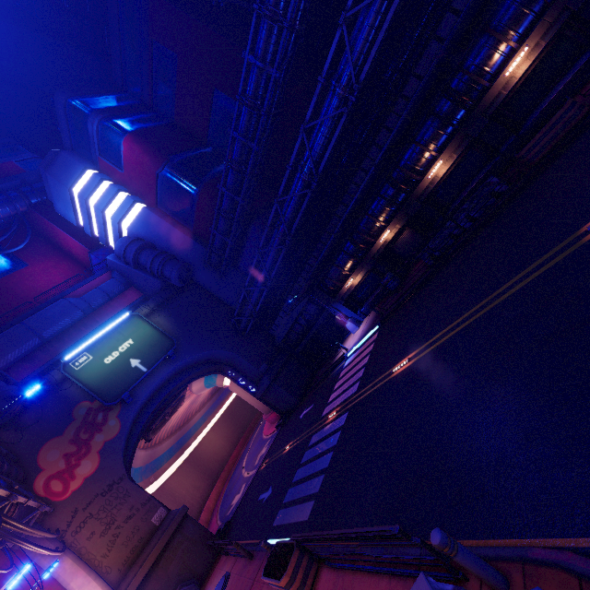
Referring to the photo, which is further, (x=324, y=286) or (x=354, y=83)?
(x=324, y=286)

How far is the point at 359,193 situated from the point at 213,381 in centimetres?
3092

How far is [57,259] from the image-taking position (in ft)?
137

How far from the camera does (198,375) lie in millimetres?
32781

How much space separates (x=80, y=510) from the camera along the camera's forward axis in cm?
1978

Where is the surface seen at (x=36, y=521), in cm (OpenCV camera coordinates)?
(-1579, 1382, 1802)

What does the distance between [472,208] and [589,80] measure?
6.43 metres

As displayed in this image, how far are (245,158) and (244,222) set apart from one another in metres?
6.79

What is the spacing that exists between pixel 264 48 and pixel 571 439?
78.7ft

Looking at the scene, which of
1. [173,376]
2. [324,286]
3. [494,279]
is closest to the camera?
[494,279]

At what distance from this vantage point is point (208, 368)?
32.7 meters

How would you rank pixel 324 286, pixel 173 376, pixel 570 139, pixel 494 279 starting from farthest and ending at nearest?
pixel 173 376
pixel 324 286
pixel 570 139
pixel 494 279

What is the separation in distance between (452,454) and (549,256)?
18.8 ft

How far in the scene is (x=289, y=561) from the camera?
822 centimetres

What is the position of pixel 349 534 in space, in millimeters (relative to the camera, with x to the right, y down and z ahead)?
(1040, 4536, 5594)

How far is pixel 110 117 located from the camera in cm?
3291

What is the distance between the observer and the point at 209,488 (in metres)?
45.5

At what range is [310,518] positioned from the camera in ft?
36.8

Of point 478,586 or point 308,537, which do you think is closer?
point 478,586

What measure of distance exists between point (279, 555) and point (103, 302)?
1208 inches

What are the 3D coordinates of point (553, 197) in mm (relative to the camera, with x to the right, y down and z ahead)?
(8327, -3132, 9500)

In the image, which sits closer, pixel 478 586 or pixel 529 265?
pixel 478 586

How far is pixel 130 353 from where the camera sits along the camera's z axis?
2650cm
